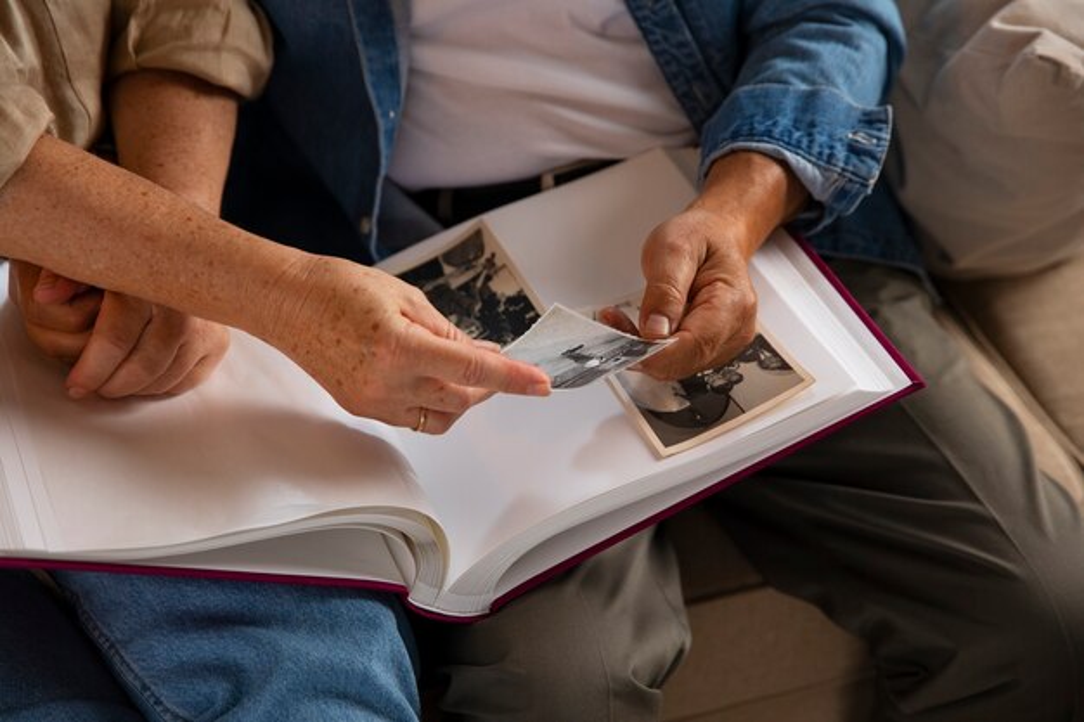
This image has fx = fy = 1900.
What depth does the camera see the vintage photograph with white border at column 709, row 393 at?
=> 43.5 in.
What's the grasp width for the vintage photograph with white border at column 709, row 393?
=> 4.1 in.
